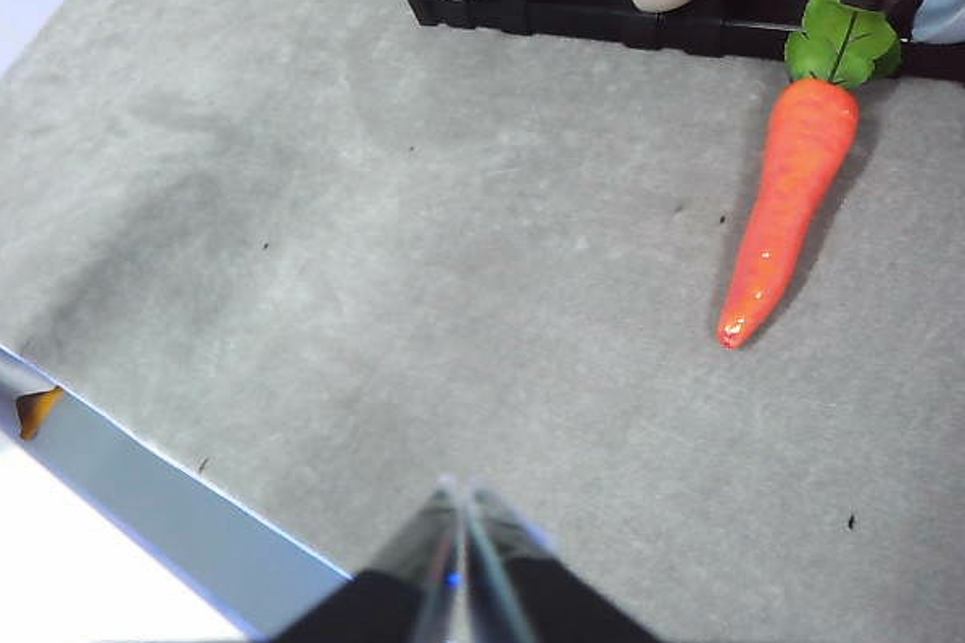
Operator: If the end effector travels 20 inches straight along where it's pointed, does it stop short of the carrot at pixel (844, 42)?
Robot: No
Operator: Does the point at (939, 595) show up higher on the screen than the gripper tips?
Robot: No
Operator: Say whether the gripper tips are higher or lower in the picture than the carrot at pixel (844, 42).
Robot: Lower
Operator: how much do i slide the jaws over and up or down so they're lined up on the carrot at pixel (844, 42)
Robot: Right 7.3 inches, then up 3.5 inches
